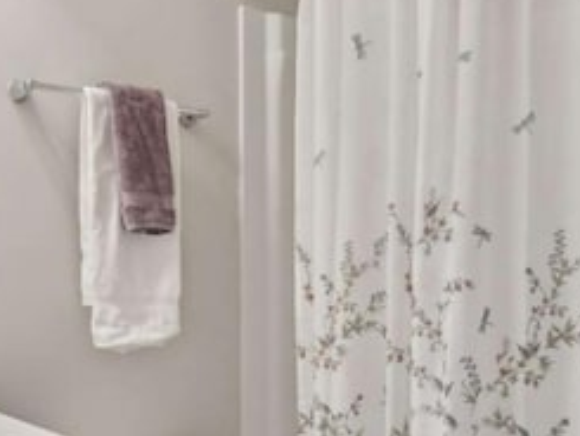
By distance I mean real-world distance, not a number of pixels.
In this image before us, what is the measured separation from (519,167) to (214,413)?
105 cm

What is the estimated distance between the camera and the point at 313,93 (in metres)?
1.66

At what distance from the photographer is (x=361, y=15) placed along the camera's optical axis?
5.11ft

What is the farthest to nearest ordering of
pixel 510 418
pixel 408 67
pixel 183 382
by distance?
pixel 183 382, pixel 408 67, pixel 510 418

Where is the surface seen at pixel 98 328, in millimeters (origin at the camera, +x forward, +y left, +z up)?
(1543, 456, -260)

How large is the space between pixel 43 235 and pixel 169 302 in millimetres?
341

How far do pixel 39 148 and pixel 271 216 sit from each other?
2.26 ft

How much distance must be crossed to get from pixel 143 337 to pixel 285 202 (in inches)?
23.7

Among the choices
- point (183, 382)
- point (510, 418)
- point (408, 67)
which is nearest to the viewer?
point (510, 418)

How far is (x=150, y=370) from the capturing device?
5.60 ft

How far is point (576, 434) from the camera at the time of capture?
3.73 ft

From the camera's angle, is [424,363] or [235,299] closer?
[424,363]

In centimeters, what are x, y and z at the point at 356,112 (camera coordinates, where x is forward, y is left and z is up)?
(154, -13, 22)

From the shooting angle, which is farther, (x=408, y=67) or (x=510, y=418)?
(x=408, y=67)

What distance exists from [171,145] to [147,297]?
0.38 metres

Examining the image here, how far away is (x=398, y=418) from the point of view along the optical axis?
138cm

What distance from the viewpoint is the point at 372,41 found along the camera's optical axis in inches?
61.0

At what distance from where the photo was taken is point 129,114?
161 centimetres

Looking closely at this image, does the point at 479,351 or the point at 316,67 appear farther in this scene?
the point at 316,67

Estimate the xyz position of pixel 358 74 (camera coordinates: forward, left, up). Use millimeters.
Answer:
(1547, -135, 299)

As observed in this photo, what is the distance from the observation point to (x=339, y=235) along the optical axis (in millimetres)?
1532

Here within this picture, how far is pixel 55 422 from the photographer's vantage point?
1509 mm

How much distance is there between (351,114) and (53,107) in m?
0.69
